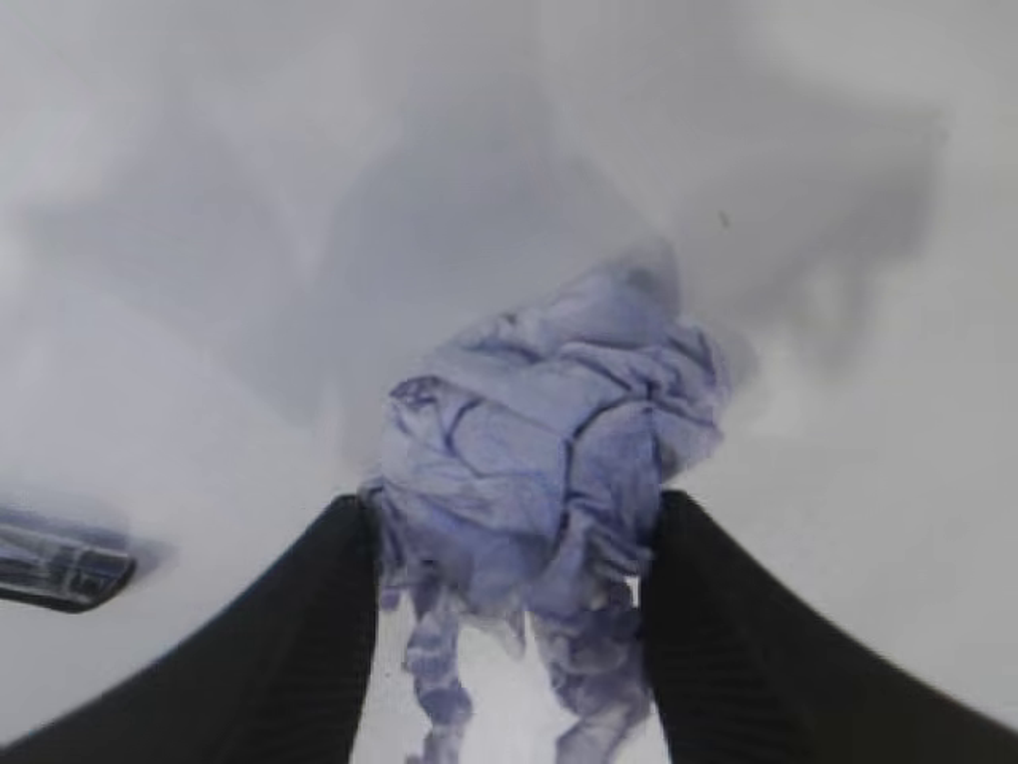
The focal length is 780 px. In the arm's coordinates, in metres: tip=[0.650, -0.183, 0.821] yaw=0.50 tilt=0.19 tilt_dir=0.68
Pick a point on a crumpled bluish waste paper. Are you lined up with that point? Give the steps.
Crumpled bluish waste paper: at (541, 454)
Going straight down, the gripper lands at: (504, 515)
Gap right in the picture ~ 0.003 m
Gap up in the picture ~ 0.016 m
Picture right, in the arm's axes = (cos(yaw), sin(yaw)) = (cos(0.50), sin(0.50)) = (0.878, 0.479)
Picture up, in the arm's axes = (-sin(yaw), cos(yaw)) = (-0.479, 0.878)
Move = gap right * picture right + gap up * picture up = 0.003 * (0.878, 0.479) + 0.016 * (-0.479, 0.878) = (-0.005, 0.015) m
Goal = tip + move = (0.650, -0.183) + (-0.005, 0.015) = (0.645, -0.168) m
Length of the move = sqrt((-0.005)**2 + 0.015**2) = 0.016 m
Lined up (within 0.02 m)? 0.016 < 0.02, so yes
